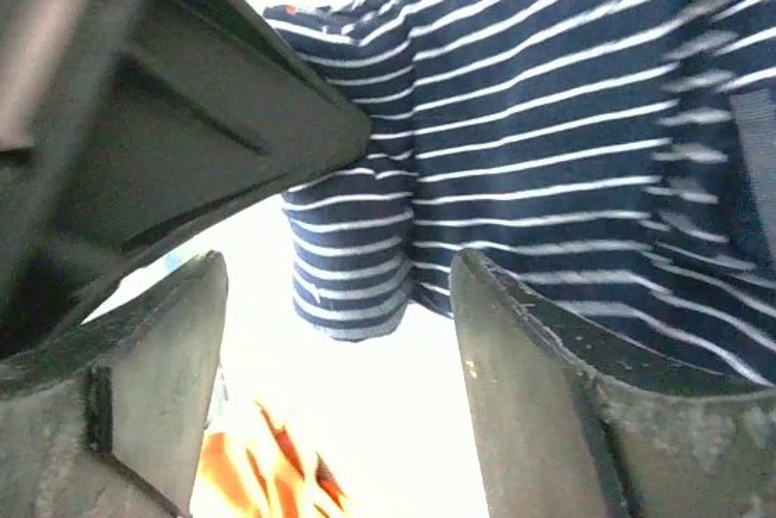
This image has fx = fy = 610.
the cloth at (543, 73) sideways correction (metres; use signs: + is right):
0.047
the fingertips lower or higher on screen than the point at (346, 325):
higher
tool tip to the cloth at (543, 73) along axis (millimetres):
26
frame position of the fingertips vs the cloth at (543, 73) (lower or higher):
lower
